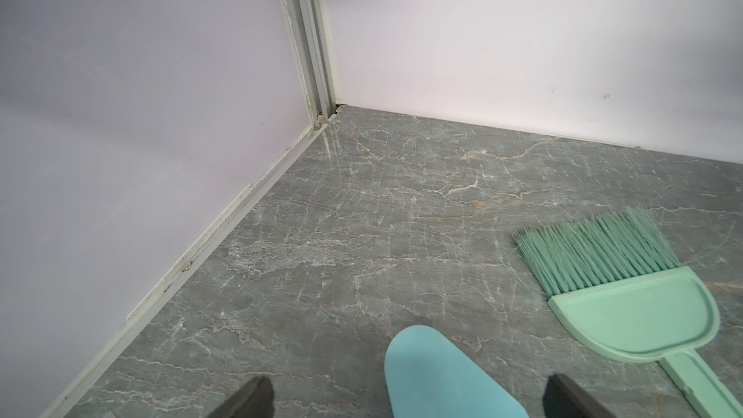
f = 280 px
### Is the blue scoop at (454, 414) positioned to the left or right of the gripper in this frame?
right

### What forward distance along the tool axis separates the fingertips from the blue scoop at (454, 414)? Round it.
around 4 centimeters

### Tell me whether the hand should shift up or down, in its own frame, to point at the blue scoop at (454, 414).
down

